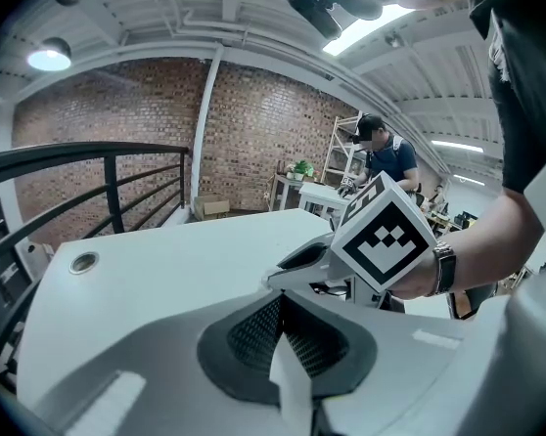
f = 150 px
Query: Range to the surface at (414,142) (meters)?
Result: 2.827
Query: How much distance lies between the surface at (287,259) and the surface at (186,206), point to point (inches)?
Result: 91.5
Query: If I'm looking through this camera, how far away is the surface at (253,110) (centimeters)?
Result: 192.8
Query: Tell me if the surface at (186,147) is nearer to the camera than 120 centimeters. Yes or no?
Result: No
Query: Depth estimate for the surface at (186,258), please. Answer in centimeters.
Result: 24.6
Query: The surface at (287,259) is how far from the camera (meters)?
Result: 0.218
